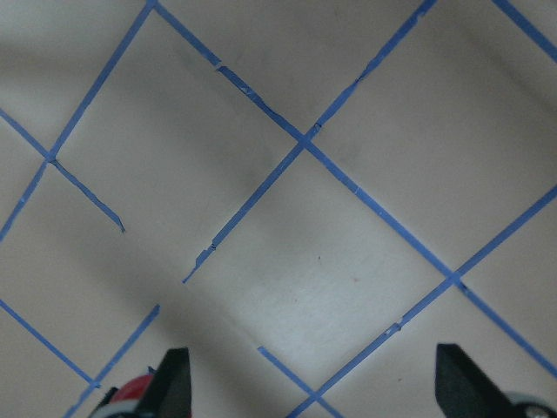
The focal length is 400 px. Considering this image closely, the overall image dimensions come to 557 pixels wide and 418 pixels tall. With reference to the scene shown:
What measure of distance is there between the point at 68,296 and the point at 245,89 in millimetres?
394

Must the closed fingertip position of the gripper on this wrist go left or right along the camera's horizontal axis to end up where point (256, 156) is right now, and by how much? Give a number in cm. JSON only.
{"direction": "left", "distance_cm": 4.1}

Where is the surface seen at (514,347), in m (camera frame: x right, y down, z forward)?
(0.284, 0.168, 0.488)

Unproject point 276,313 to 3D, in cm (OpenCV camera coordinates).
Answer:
(-0.5, 13.7, 53.3)

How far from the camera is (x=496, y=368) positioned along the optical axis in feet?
1.634

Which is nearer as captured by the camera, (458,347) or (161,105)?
(458,347)

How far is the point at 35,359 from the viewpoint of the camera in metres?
0.626

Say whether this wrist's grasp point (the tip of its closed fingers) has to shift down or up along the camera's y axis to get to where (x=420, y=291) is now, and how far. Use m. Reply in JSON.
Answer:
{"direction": "down", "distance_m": 0.042}

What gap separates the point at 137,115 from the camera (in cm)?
50.3

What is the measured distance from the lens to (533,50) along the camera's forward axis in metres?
0.412

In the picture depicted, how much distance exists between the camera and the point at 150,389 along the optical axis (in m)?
0.116

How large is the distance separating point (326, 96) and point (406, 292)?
25.3 cm

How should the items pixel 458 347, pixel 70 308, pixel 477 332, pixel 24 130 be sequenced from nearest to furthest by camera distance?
pixel 458 347, pixel 477 332, pixel 24 130, pixel 70 308

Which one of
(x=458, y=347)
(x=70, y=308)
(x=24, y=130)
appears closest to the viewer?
(x=458, y=347)

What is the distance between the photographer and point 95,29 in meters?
0.488

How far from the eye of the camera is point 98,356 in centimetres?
60.2

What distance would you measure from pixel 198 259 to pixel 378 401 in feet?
0.996

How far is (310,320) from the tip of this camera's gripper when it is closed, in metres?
0.379

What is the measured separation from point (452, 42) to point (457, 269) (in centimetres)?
25.4

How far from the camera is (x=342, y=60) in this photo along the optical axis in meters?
0.447

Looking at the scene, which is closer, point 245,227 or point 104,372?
point 245,227

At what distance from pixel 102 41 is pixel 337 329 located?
0.462 metres

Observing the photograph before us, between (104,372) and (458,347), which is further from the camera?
(104,372)

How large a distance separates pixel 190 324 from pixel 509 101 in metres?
0.477

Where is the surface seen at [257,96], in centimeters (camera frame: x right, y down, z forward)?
(-2.7, -13.1, 47.2)

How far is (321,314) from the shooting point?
0.522m

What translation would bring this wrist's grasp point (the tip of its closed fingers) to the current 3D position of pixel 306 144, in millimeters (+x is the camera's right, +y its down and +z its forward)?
(19, -133, 315)
